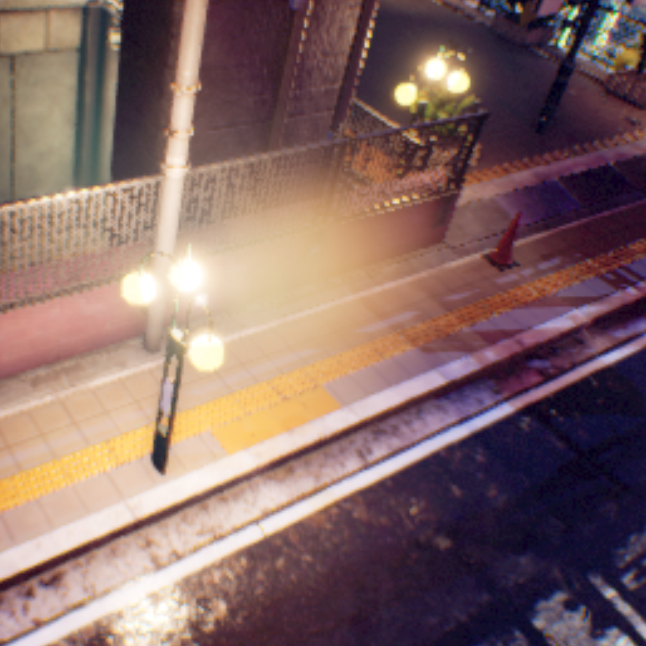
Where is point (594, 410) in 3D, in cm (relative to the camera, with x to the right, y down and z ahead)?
(316, 101, 1022)

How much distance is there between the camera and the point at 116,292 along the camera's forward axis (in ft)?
27.2

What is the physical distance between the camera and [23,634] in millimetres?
6341

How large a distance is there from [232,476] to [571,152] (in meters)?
10.2

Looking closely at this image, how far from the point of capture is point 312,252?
996cm

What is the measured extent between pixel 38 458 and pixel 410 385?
13.9 feet

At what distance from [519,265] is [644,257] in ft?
7.57

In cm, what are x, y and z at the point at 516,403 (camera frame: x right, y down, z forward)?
(221, 92, 999)

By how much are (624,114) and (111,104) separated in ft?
36.9

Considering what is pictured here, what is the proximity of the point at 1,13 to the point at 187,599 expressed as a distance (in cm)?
1394

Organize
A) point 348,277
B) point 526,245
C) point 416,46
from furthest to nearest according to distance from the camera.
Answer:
point 416,46
point 526,245
point 348,277

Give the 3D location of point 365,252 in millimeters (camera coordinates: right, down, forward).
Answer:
(502, -970, 10865)

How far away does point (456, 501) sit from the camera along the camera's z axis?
8571 millimetres

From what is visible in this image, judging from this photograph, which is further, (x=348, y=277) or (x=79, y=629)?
(x=348, y=277)

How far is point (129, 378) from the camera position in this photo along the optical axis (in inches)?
334

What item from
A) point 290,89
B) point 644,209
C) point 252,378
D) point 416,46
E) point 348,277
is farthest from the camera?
point 416,46

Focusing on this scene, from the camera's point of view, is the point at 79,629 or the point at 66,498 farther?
the point at 66,498

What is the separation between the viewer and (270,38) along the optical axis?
9.49 m

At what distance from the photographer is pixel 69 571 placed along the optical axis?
683 cm

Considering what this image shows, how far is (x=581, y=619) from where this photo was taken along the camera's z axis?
7853mm

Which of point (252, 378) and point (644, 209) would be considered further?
point (644, 209)

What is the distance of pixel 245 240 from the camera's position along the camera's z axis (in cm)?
882

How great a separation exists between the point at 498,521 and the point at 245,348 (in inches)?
127
